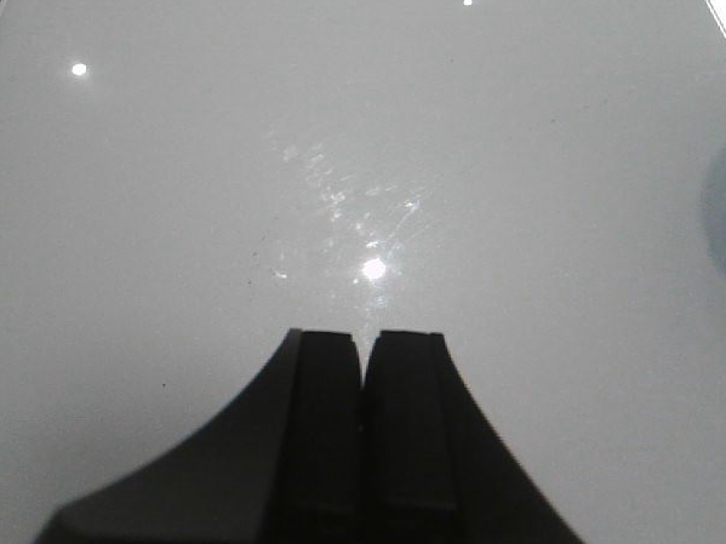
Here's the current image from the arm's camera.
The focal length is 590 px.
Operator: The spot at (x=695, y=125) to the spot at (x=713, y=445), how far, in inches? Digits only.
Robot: 8.2
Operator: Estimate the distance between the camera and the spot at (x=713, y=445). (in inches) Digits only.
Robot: 11.4
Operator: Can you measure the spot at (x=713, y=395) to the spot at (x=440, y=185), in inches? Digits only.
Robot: 7.5
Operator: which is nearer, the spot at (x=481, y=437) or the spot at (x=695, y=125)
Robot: spot at (x=481, y=437)
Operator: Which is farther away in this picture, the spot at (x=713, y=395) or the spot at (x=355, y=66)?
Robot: spot at (x=355, y=66)
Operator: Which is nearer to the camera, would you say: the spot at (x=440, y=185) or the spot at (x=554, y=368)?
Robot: spot at (x=554, y=368)
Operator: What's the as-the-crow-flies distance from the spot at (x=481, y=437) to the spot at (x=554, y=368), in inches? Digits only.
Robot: 9.8
